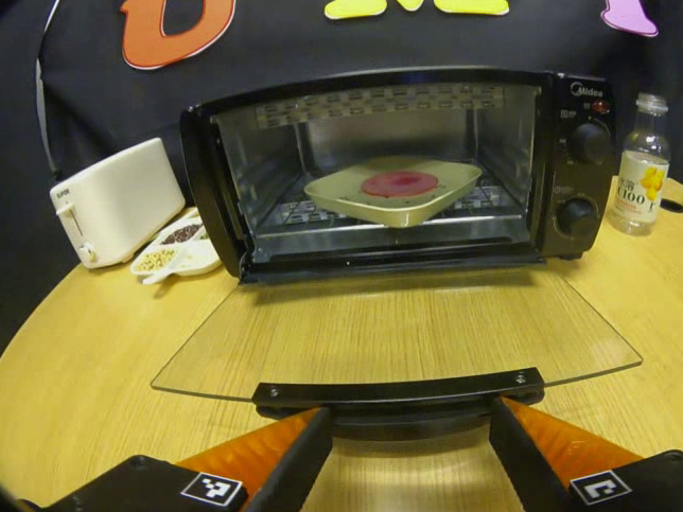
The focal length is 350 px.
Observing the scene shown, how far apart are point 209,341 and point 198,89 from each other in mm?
550

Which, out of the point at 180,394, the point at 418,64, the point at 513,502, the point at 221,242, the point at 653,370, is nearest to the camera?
the point at 513,502

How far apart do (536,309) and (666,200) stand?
421 mm

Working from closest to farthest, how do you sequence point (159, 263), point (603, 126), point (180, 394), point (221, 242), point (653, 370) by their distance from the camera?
point (653, 370)
point (603, 126)
point (180, 394)
point (221, 242)
point (159, 263)

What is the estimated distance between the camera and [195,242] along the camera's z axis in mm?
415

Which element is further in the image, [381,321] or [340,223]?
[340,223]

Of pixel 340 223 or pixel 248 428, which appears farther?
pixel 340 223

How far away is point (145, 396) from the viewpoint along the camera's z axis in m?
0.223

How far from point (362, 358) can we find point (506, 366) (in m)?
0.100

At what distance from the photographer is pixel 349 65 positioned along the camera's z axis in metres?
0.520

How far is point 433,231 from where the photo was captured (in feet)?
0.974

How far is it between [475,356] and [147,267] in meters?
0.384

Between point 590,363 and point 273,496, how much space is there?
21.6 centimetres

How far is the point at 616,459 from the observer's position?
59mm

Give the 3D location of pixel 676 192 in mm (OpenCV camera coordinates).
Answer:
(599, -147, 382)

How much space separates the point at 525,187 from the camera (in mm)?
244

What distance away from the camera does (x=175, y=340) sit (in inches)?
11.11

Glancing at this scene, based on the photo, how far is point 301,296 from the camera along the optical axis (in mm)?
309

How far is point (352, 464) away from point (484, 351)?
0.409 feet

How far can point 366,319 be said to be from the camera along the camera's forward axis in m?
0.266

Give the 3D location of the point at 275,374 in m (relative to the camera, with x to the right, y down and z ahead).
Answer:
(-0.051, 0.096, 0.229)

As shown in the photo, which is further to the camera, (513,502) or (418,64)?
(418,64)

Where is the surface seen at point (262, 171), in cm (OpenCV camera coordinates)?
(-8.3, -9.6, 32.8)
